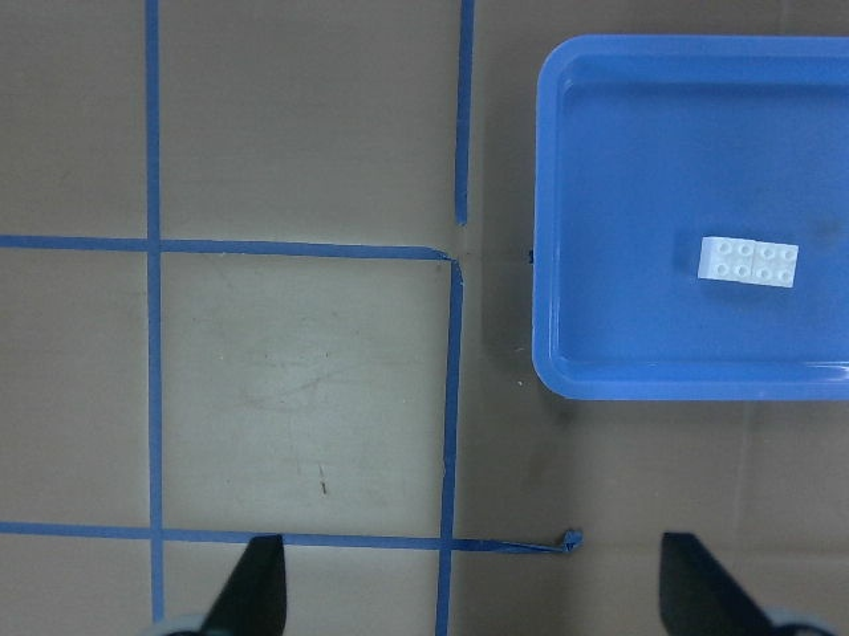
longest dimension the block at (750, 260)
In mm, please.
About 70 millimetres
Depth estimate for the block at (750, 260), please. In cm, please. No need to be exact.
About 46 centimetres
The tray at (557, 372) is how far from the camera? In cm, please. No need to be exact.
About 46 centimetres
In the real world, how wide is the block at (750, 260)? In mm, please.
About 33 millimetres
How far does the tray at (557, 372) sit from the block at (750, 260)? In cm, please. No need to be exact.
About 17 centimetres
